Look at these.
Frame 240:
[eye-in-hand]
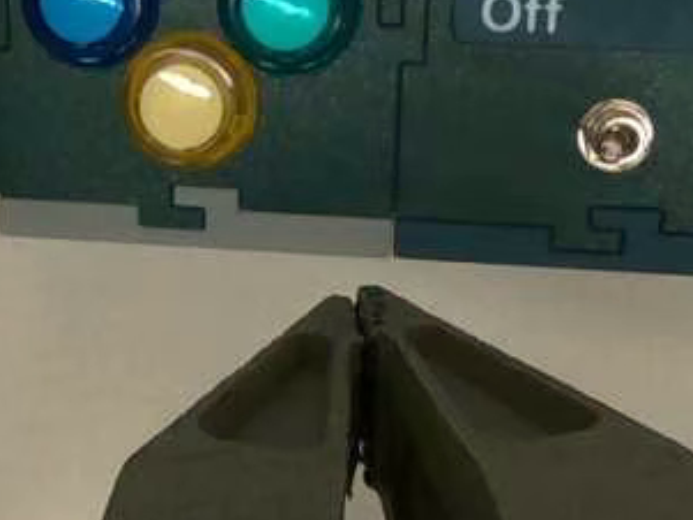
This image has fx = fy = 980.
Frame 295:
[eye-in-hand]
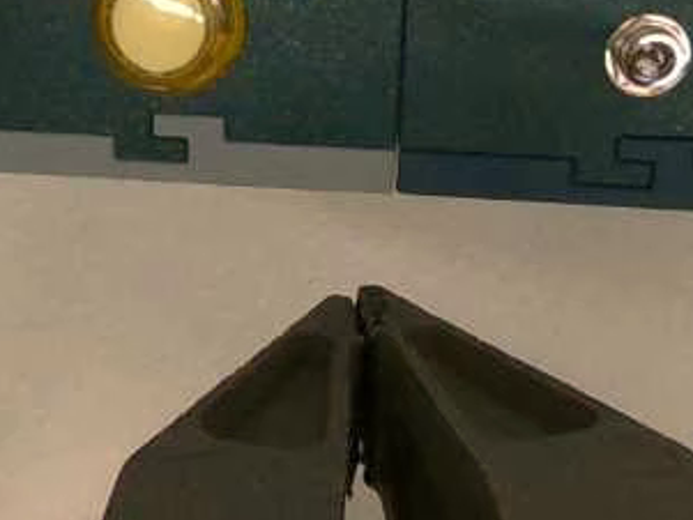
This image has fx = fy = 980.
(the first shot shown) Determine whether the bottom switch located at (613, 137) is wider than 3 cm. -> No.
